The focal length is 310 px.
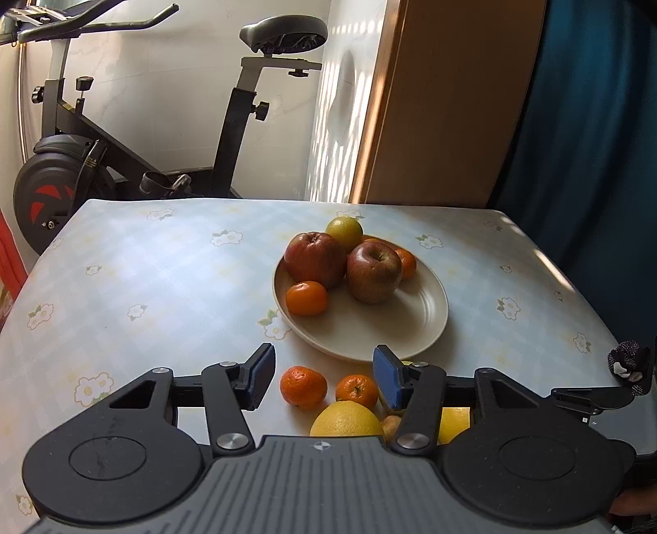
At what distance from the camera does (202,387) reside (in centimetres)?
9.2

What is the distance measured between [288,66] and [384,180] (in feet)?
1.314

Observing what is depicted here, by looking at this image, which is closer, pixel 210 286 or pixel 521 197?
pixel 210 286

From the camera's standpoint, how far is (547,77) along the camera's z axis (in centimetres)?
39.4

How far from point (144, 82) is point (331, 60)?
62.7 centimetres

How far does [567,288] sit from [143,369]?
642 millimetres

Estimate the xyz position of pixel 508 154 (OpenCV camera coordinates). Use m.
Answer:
(0.413, -0.276, 0.554)

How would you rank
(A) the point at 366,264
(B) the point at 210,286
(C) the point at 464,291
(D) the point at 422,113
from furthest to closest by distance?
1. (D) the point at 422,113
2. (C) the point at 464,291
3. (B) the point at 210,286
4. (A) the point at 366,264

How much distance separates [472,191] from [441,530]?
67.9 cm

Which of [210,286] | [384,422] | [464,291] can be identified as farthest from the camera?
[464,291]

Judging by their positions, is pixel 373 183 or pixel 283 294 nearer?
pixel 283 294

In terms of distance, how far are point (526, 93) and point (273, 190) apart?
0.948m

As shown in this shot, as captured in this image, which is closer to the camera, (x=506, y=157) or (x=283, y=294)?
(x=283, y=294)

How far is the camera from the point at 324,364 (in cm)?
28.0

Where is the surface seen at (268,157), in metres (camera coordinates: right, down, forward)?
(-0.201, -0.445, 1.063)

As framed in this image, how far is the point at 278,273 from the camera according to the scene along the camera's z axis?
0.328 m

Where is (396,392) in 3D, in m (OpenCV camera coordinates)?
(0.026, 0.040, 0.101)

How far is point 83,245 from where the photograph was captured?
1.155 feet

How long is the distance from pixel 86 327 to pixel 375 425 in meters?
0.303

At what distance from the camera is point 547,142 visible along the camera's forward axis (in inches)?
18.65

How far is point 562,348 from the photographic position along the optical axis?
1.052ft

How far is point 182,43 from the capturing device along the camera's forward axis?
69.5 cm

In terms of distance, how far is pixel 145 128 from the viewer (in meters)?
0.859
